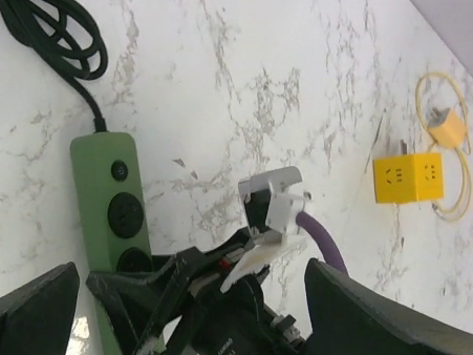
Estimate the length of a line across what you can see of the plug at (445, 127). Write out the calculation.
True span ≈ 5.4 cm
Edge pixels: (429, 123), (465, 134)
Span in the image = √((465 − 429)² + (134 − 123)²) = 38 px
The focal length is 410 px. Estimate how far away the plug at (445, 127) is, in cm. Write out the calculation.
Distance from the camera = focal length × true span / span in the image = 410 × 5.4 / 38 = 58.3 cm
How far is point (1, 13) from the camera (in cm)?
31.4
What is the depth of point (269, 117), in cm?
45.2
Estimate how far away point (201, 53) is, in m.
0.410
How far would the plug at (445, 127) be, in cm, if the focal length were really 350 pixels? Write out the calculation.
Distance from the camera = focal length × true span / span in the image = 350 × 5.4 / 38 = 49.7 cm
